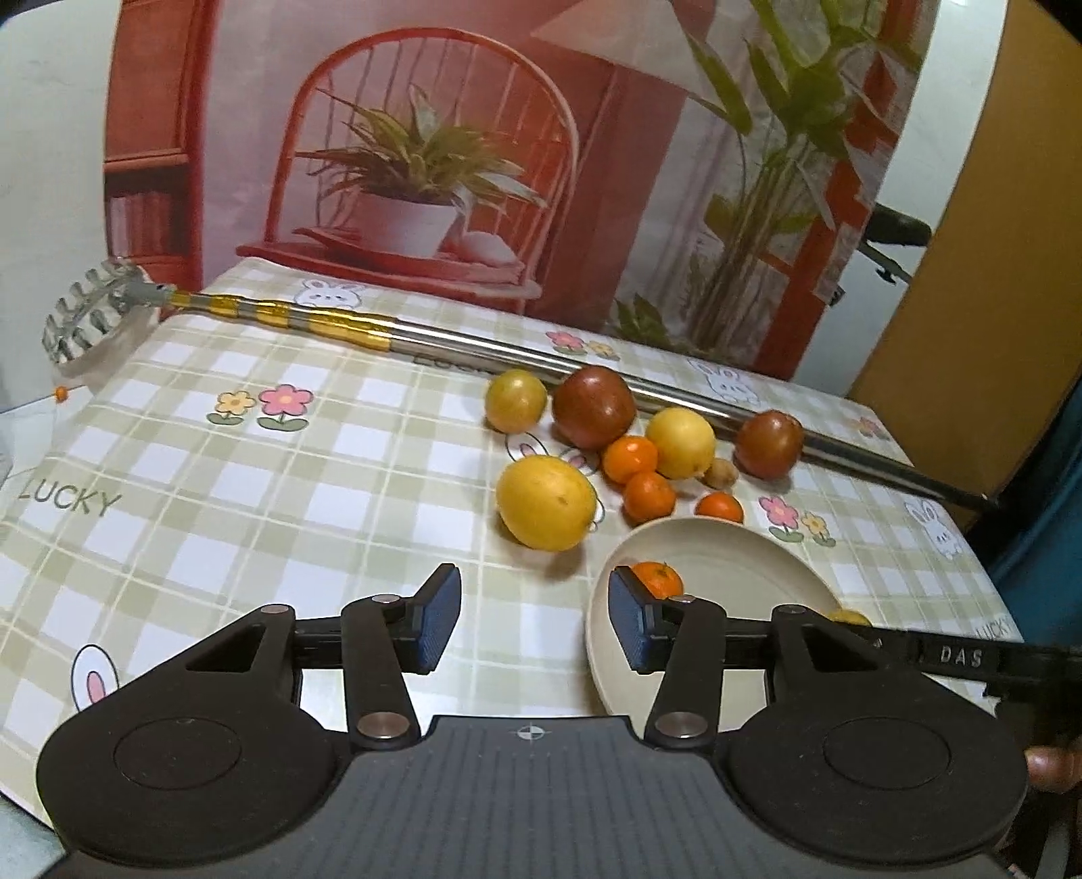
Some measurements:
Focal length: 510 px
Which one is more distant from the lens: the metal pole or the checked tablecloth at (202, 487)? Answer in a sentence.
Of the metal pole and the checked tablecloth, the one farther from the camera is the metal pole.

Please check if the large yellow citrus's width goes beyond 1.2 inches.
Yes

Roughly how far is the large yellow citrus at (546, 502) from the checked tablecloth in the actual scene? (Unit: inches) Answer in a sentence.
Going straight from the large yellow citrus to the checked tablecloth covers 7.9 inches.

